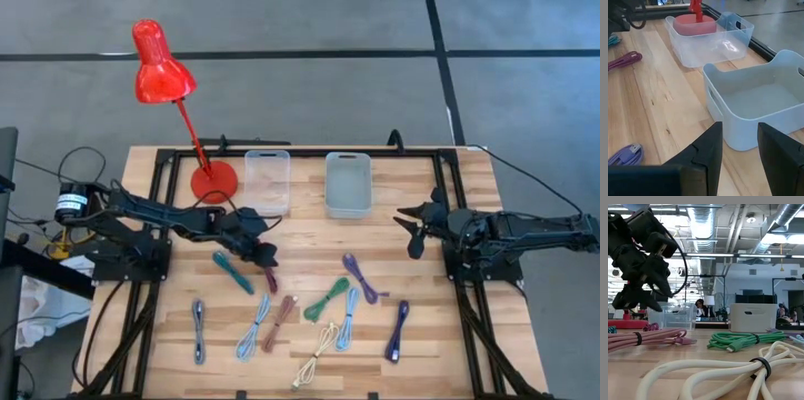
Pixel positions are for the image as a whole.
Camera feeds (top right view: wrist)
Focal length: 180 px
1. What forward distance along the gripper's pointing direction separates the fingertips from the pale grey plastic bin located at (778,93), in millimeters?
260mm
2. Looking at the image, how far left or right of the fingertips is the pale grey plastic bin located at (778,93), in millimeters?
right 105mm
